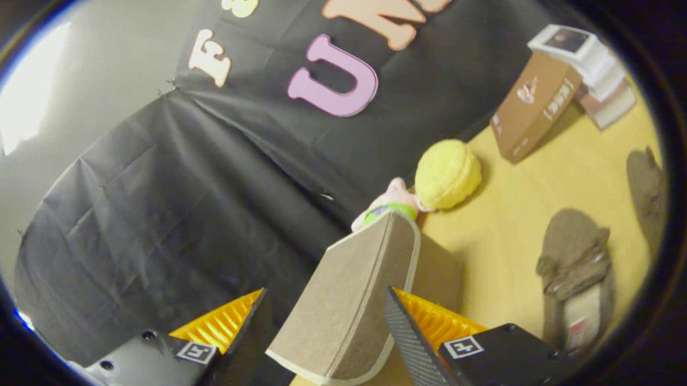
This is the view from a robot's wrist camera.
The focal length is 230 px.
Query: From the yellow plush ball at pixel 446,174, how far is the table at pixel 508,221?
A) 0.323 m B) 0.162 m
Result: B) 0.162 m
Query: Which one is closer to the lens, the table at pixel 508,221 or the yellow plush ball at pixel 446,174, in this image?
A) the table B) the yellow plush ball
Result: A) the table
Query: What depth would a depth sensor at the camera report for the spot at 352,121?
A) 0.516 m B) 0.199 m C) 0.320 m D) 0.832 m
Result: D) 0.832 m
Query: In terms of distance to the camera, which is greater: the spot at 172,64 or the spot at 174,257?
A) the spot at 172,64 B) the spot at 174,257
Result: A) the spot at 172,64
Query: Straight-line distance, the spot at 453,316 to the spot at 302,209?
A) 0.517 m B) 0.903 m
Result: B) 0.903 m
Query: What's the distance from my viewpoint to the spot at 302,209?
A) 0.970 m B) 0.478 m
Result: A) 0.970 m
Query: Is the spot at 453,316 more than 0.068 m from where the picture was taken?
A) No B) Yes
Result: B) Yes
